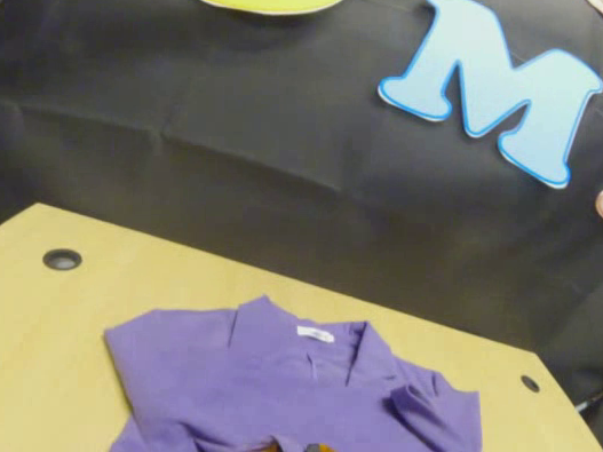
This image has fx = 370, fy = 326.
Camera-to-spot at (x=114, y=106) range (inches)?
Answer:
22.3 in from the camera.
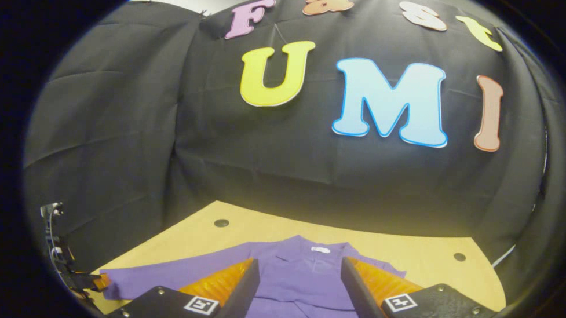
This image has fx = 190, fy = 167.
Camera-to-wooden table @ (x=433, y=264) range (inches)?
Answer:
12.4 in from the camera.
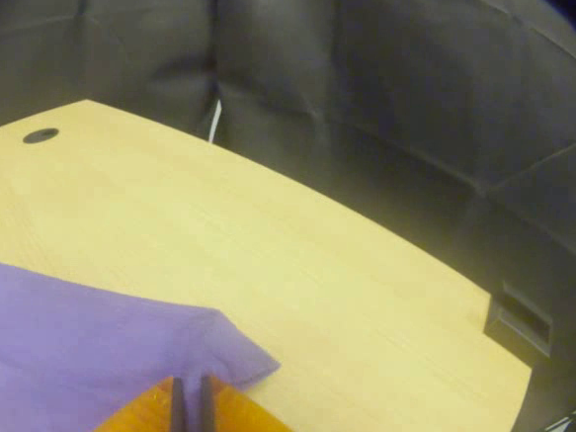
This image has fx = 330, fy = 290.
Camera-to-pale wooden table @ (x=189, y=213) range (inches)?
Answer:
9.1 in from the camera.
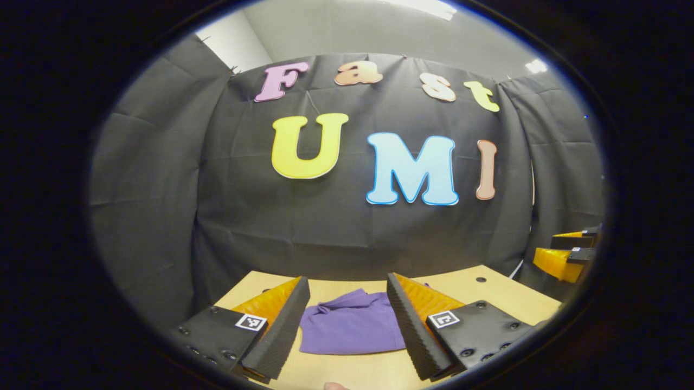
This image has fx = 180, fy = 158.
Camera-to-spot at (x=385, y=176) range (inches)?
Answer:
25.7 in from the camera.
